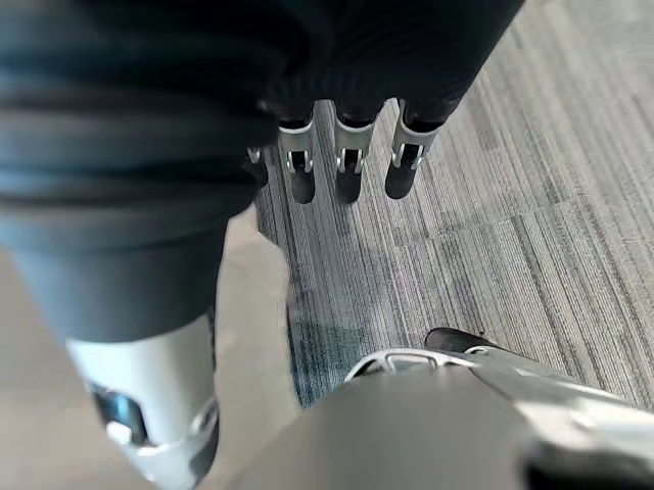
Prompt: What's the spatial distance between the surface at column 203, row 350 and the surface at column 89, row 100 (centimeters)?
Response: roughly 4.8 centimeters

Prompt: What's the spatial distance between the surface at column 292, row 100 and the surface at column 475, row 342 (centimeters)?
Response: roughly 51.1 centimeters

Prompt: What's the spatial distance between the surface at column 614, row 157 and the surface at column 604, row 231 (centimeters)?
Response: roughly 12.7 centimeters

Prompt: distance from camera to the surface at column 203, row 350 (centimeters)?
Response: It's about 6.6 centimeters away.

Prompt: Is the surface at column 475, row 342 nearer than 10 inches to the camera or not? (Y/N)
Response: N

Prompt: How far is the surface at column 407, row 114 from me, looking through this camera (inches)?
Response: The depth is 4.8 inches.

